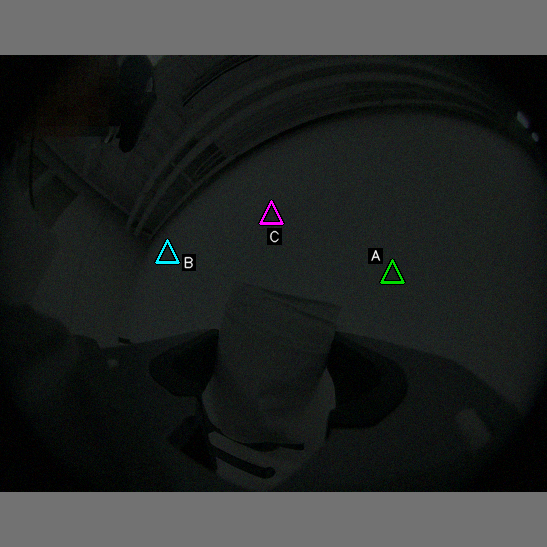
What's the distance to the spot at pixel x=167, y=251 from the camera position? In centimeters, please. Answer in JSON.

{"value_cm": 73}

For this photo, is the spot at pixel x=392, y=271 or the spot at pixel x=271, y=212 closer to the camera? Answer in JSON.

{"value": "spot at pixel x=392, y=271"}

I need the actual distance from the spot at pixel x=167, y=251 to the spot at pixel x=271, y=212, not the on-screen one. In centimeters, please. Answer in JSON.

{"value_cm": 83}

